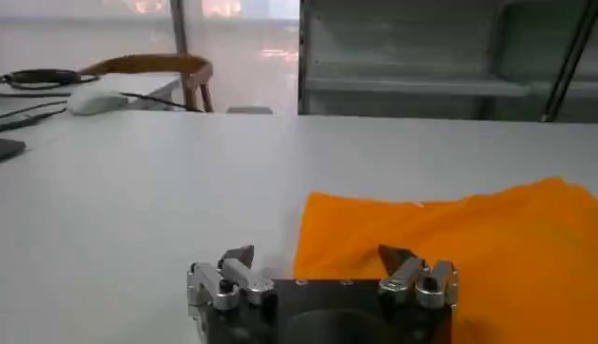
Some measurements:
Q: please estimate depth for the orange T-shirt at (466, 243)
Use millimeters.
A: The camera is 256 mm from the orange T-shirt at (466, 243).
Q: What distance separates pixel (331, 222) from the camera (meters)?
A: The depth is 0.266 m.
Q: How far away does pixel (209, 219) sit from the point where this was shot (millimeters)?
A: 287 mm from the camera.
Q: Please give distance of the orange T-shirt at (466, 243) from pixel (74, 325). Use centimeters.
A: About 28.7 cm apart.
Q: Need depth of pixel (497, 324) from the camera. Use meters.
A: Depth: 0.191 m.
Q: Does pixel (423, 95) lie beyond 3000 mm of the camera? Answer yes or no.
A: No
